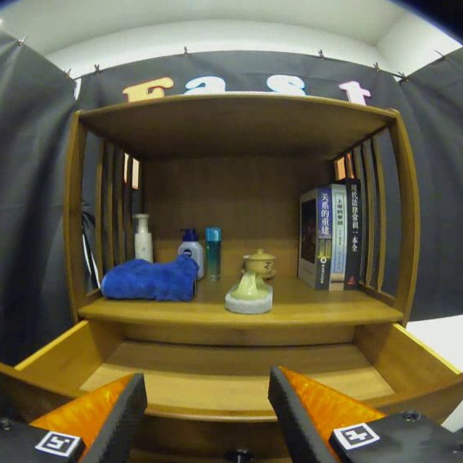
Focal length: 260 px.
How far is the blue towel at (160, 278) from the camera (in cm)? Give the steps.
Real size ~ 17.4 cm
Edge pixels: (103, 278), (196, 278)
Size in pixels = 196 - 103 = 93 px
Depth = focal length * real size / size in pixels = 260 * 17.4 / 93 = 48.6 cm
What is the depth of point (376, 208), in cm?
46.2
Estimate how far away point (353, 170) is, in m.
0.513
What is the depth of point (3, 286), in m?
0.701
